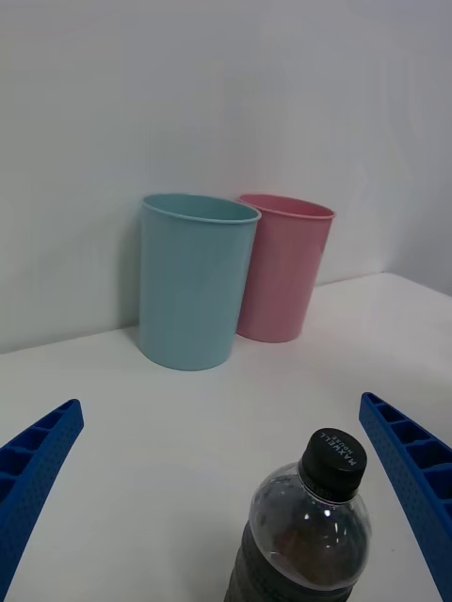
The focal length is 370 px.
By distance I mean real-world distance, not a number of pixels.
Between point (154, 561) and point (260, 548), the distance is 14.6 centimetres.
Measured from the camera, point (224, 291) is 49.8 centimetres away.
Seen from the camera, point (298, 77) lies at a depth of 61.5 centimetres.
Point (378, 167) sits 84.2 centimetres from the camera.
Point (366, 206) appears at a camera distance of 88.1 centimetres.
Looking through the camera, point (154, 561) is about 29.8 centimetres away.
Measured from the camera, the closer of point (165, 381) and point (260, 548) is point (260, 548).
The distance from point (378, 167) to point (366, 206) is 8.8 centimetres.
